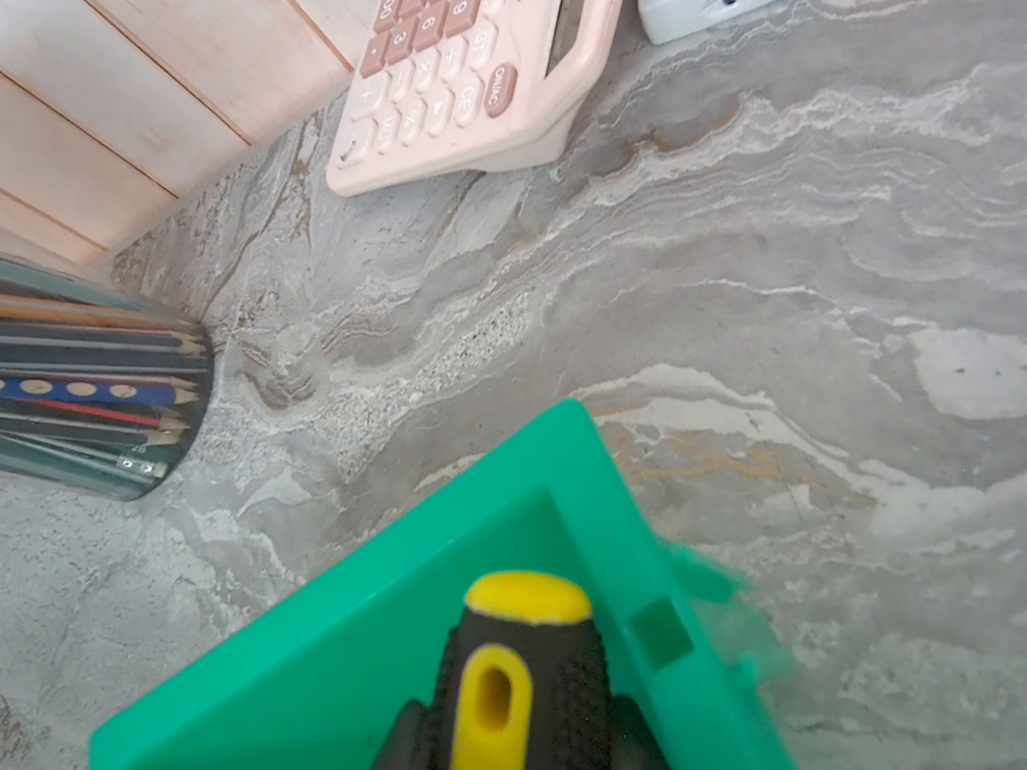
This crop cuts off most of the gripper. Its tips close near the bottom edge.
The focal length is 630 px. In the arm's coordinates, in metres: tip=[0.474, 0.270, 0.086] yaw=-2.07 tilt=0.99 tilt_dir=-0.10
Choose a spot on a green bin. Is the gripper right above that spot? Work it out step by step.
Green bin: at (240, 748)
Where the gripper would land: (529, 737)
Error right in the image ~ -0.063 m
Error up in the image ~ -0.005 m
Image right, in the arm's axes = (cos(yaw), sin(yaw)) = (cos(-2.07), sin(-2.07)) = (-0.479, -0.878)
Image up, in the arm's axes = (-sin(yaw), cos(yaw)) = (0.878, -0.479)
Move = error right * image right + error up * image up = -0.063 * (-0.479, -0.878) + (-0.005) * (0.878, -0.479) = (0.026, 0.058) m
Goal = tip + move = (0.474, 0.270) + (0.026, 0.058) = (0.500, 0.328) m
Length of the move = sqrt(0.026**2 + 0.058**2) = 0.064 m
Lined up (within 0.02 m)? 0.064 >= 0.02, so no
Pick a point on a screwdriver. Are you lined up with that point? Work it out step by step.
Screwdriver: at (523, 736)
Where the gripper would land: (529, 737)
Error right in the image ~ 0.010 m
Error up in the image ~ 0.001 m
Image right, in the arm's axes = (cos(yaw), sin(yaw)) = (cos(-2.07), sin(-2.07)) = (-0.479, -0.878)
Image up, in the arm's axes = (-sin(yaw), cos(yaw)) = (0.878, -0.479)
Move = error right * image right + error up * image up = 0.010 * (-0.479, -0.878) + 0.001 * (0.878, -0.479) = (-0.004, -0.009) m
Goal = tip + move = (0.474, 0.270) + (-0.004, -0.009) = (0.470, 0.261) m
Length of the move = sqrt((-0.004)**2 + (-0.009)**2) = 0.010 m
Lined up (within 0.02 m)? 0.010 < 0.02, so yes
